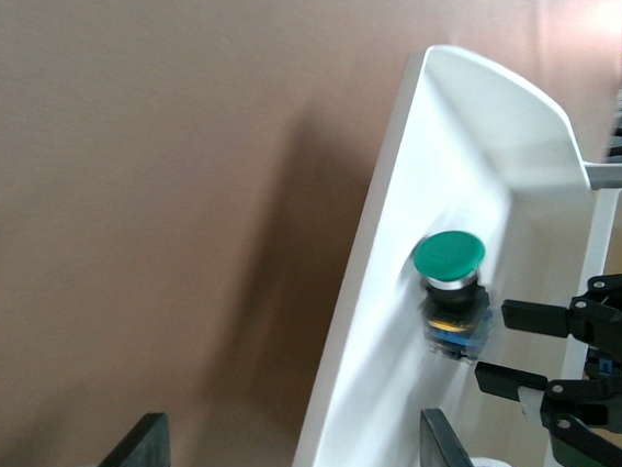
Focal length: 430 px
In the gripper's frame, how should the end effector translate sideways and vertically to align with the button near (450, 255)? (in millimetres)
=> It's 82 mm right and 58 mm up.
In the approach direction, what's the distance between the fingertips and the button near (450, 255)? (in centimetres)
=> 8.1 cm forward.
